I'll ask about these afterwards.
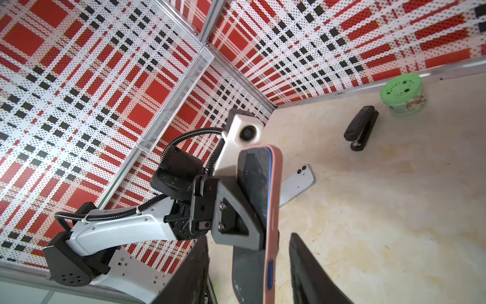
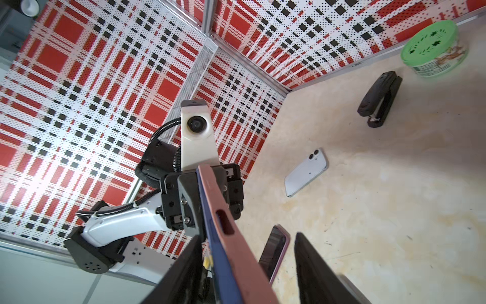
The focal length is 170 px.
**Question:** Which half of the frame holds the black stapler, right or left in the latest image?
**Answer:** right

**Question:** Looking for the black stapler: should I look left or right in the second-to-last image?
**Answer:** right

